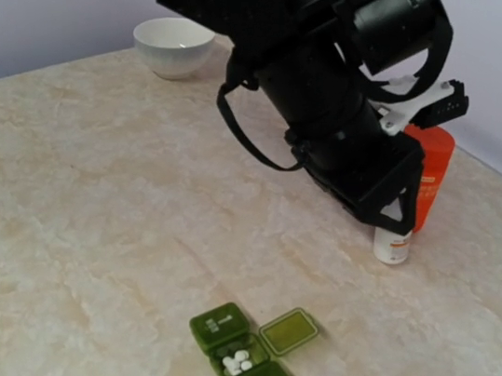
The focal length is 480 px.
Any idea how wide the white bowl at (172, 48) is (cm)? Looks like 10.6 cm.
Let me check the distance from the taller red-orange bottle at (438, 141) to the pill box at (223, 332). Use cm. Around 25.8 cm, point to point.
